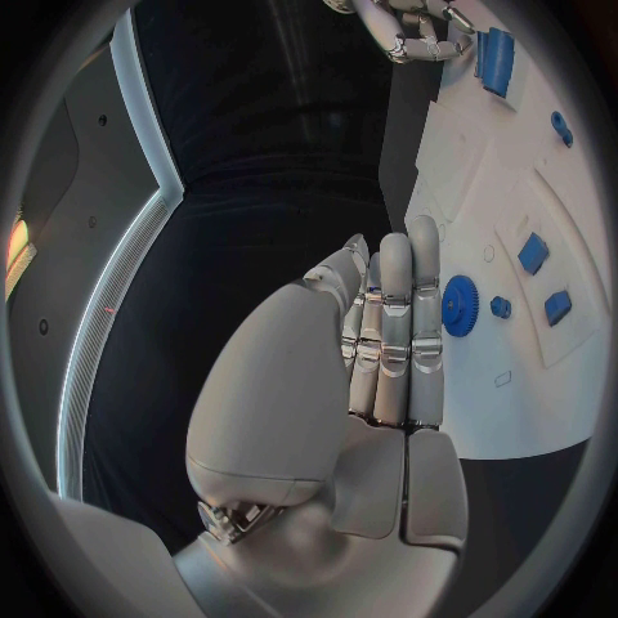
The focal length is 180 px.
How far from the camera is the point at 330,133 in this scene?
2.894ft

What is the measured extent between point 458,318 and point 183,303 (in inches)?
43.40

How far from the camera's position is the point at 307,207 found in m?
0.993

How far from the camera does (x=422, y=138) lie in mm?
207

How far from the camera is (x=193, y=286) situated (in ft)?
2.797

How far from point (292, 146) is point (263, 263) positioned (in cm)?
69.8

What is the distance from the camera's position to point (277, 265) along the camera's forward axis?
871mm

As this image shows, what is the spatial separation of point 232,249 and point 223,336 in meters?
0.423

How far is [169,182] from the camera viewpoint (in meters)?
1.092

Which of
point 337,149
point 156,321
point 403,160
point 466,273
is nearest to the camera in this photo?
point 466,273

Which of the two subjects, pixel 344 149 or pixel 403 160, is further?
pixel 344 149

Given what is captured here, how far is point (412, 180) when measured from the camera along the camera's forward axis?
30.2cm

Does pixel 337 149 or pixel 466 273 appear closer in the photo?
pixel 466 273

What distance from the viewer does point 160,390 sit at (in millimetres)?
655

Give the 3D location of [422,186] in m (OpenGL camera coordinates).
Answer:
(0.205, 0.182, -0.253)

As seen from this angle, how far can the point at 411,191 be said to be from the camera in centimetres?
31.2

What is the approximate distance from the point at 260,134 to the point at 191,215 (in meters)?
0.702

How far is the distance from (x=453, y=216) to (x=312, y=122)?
1.093 m

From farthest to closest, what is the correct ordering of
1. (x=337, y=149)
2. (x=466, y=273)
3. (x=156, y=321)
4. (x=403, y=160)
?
(x=337, y=149)
(x=156, y=321)
(x=403, y=160)
(x=466, y=273)

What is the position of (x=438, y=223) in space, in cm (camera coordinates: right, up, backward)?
(19.6, 10.6, -21.5)

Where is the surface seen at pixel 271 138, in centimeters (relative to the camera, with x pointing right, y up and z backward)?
(-27.6, 92.7, -95.4)

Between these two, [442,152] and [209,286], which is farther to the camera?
[209,286]

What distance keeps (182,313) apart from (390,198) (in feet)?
3.426
